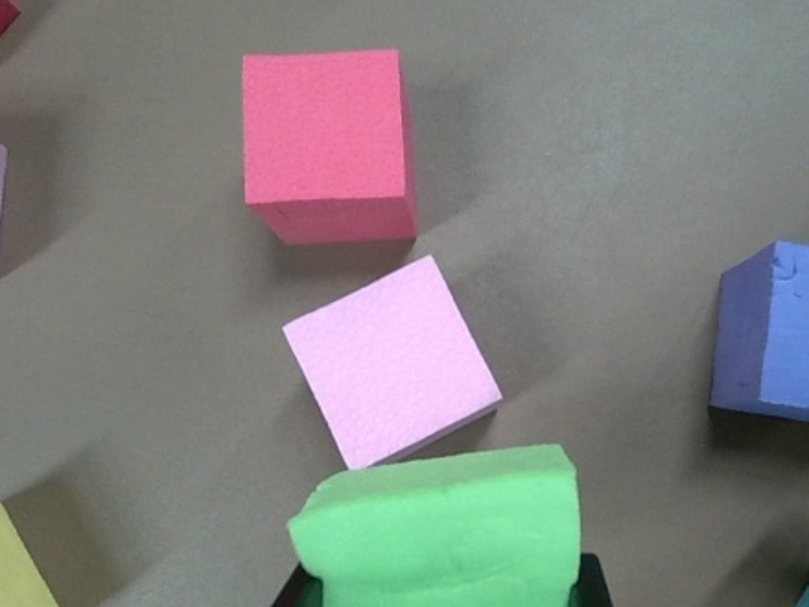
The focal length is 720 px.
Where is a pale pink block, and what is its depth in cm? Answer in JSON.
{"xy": [398, 373], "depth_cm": 25.6}
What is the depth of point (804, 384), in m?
0.262
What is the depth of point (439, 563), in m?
0.137
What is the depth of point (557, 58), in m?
0.341
